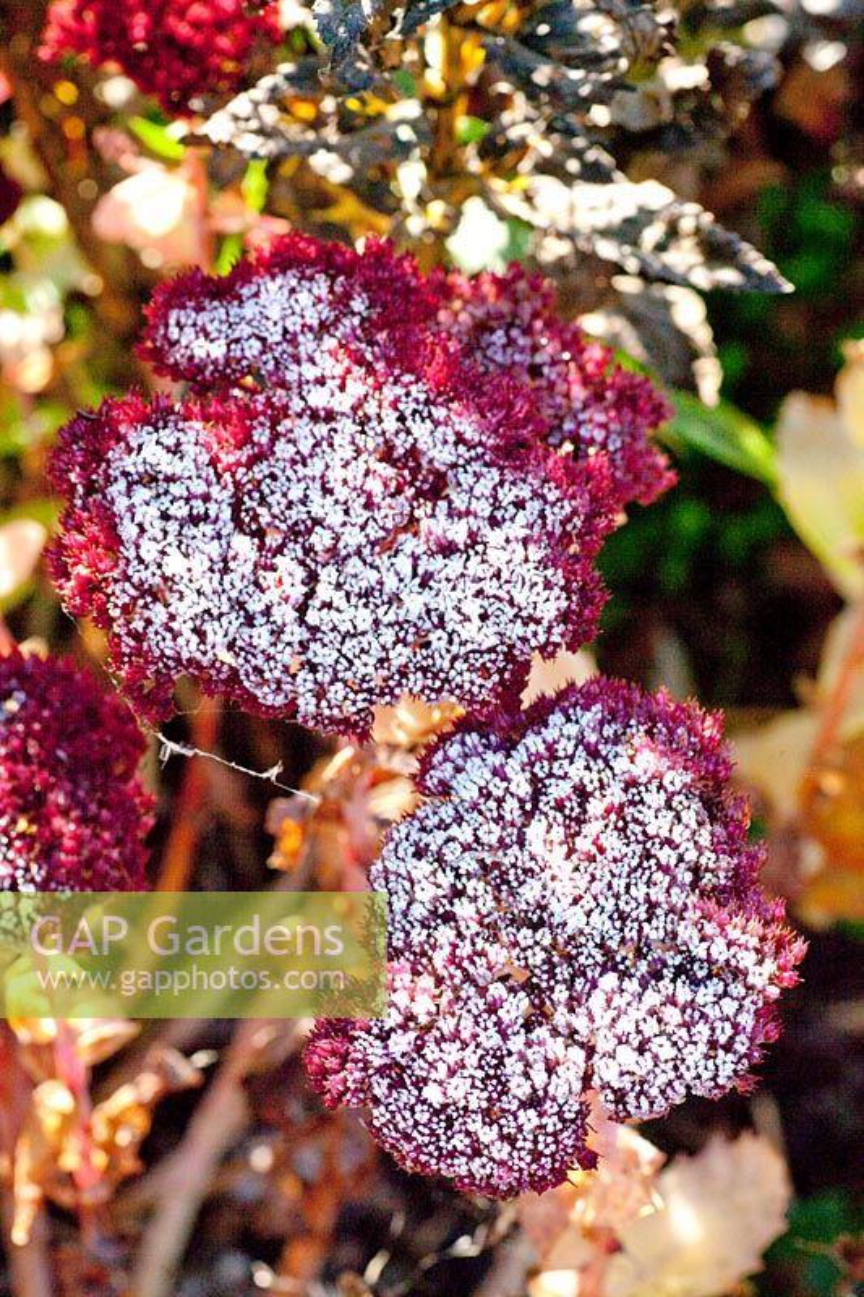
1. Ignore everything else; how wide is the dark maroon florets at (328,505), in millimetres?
96 mm.
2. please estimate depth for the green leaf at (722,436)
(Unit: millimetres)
549 mm.
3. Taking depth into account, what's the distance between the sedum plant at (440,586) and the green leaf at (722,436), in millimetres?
184 mm.
